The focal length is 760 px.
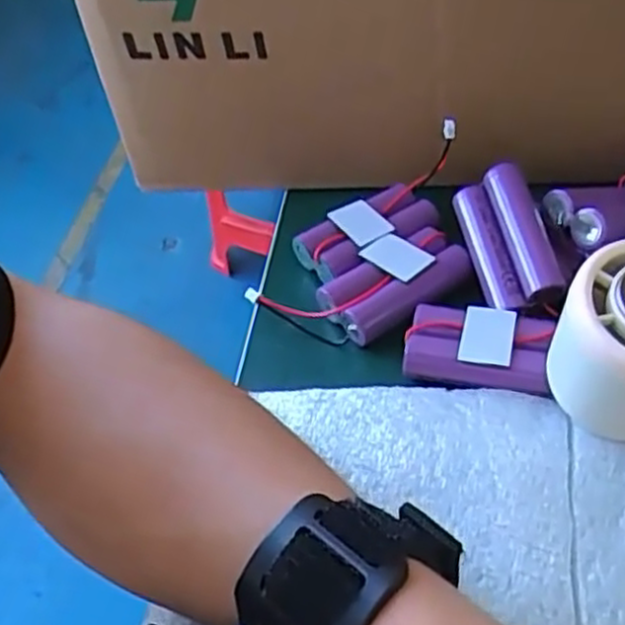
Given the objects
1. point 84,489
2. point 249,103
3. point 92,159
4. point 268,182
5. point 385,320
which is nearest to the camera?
point 84,489

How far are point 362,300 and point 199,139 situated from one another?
137 mm

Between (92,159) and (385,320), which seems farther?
(92,159)

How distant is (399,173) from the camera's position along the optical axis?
0.399 meters

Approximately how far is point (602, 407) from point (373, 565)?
11.4cm

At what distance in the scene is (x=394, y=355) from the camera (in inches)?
12.89

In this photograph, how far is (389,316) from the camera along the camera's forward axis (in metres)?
0.330

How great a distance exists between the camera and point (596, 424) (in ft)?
0.873

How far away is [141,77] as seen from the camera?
1.243ft

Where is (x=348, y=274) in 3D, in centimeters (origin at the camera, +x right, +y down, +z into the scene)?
(1.7, -1.7, 34.6)

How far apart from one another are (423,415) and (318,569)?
0.380ft

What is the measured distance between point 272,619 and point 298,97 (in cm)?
25.5

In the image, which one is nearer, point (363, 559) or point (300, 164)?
point (363, 559)

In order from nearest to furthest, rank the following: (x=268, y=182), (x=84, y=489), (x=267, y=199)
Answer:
(x=84, y=489) < (x=268, y=182) < (x=267, y=199)

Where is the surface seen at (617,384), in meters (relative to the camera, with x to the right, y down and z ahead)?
(0.100, 0.024, 0.241)

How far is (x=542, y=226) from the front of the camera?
33.4 centimetres

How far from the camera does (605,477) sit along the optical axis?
261 millimetres

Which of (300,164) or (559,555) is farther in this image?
(300,164)

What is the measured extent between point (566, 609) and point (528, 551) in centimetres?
2.1

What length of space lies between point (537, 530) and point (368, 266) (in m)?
0.142

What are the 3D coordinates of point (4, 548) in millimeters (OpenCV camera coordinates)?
(-432, 333, 1143)

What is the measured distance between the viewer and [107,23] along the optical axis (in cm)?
35.9

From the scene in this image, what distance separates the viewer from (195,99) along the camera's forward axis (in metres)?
0.382
